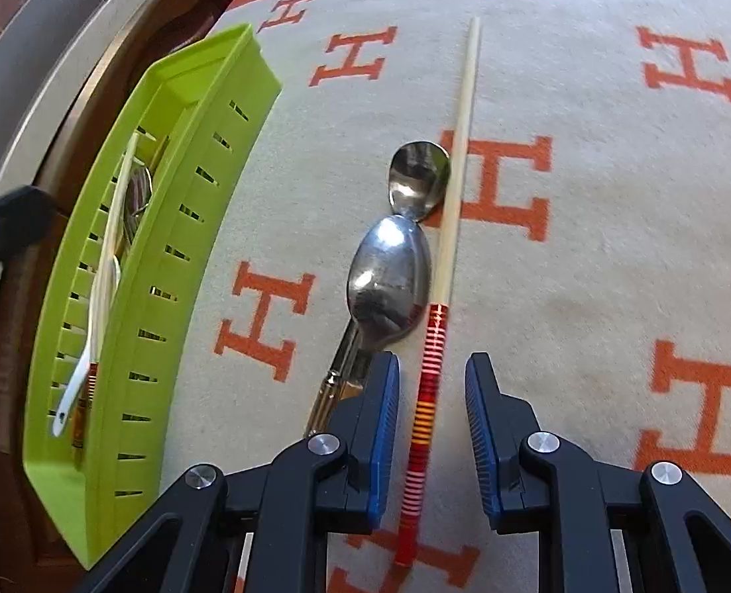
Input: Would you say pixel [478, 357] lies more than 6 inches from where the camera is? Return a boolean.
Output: False
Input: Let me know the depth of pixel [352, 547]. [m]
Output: 0.130
